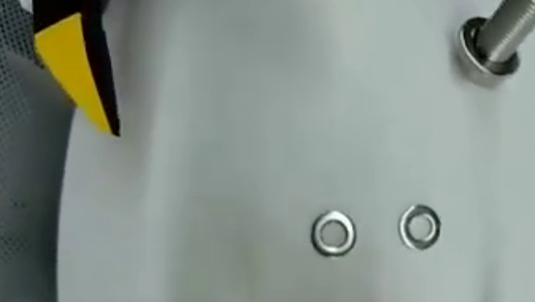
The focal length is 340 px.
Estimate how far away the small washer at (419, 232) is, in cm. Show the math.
Actual size: about 2.0 cm
Edges: (419, 205), (419, 250)
Apparent size = 250 - 205 = 45 px
Distance from the camera = focal length * actual size / apparent size = 340 * 2.0 / 45 = 15.1 cm
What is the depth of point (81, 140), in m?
0.156
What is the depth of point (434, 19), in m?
0.161
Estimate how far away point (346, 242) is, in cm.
14.0
